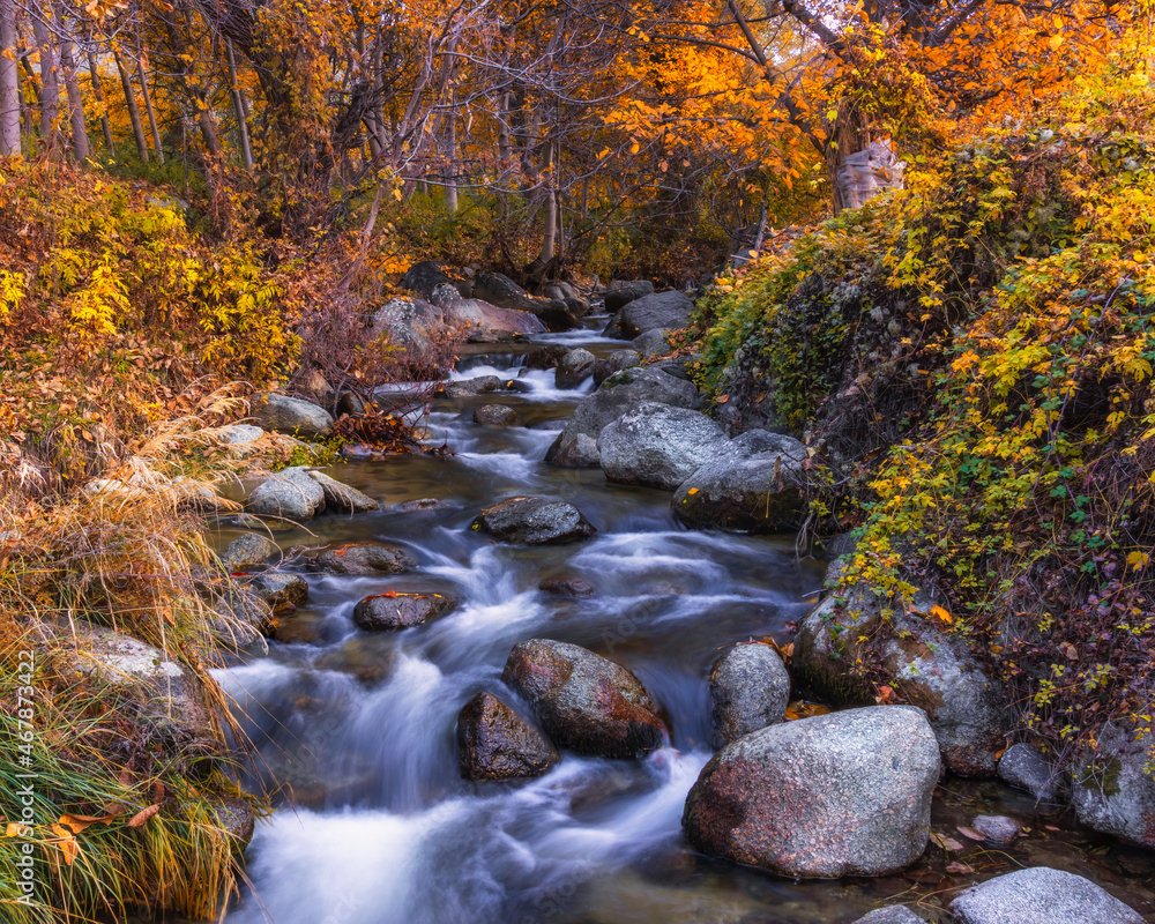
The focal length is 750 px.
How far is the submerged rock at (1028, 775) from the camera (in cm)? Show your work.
Edge pixels: (1001, 756), (1059, 784)
Actual size ≈ 31.9 cm
Apparent size = √((1059 - 1001)² + (784 - 756)²) = 64 px
Depth = focal length × actual size / apparent size = 750 × 31.9 / 64 = 373.8 cm
